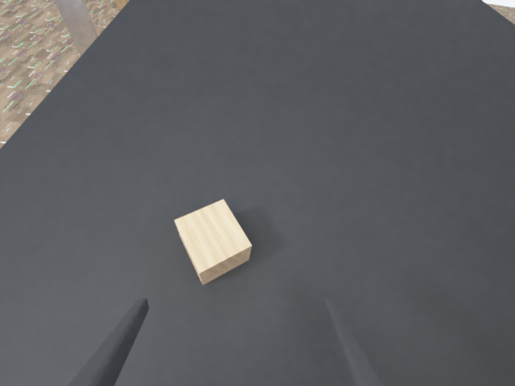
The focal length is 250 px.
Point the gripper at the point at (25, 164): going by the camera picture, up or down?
Up

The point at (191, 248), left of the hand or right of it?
Left

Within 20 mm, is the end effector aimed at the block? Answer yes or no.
No

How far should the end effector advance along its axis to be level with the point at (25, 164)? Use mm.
About 177 mm

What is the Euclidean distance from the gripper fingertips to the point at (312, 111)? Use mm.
About 343 mm

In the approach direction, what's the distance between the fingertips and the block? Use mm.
About 84 mm

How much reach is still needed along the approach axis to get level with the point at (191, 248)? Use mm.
About 76 mm

